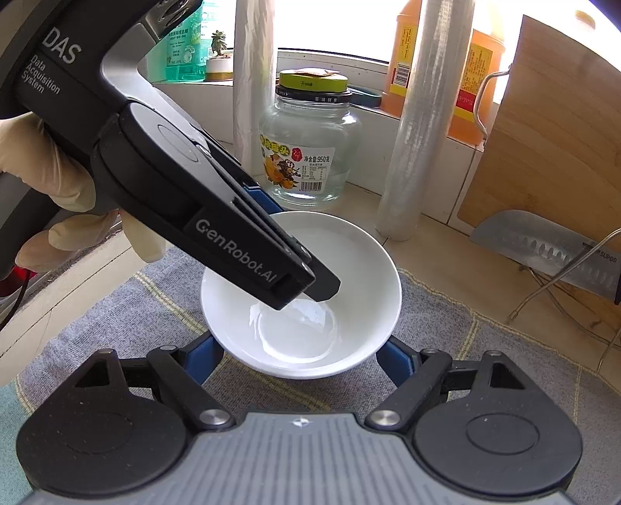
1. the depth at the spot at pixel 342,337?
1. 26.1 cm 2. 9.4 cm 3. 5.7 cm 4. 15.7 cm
4. 15.7 cm
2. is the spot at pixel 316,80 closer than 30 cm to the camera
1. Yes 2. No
1. Yes
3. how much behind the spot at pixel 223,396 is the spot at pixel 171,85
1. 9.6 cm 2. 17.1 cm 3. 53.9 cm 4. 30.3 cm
4. 30.3 cm
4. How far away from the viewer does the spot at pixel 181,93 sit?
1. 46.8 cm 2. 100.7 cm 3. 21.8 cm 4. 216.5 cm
1. 46.8 cm
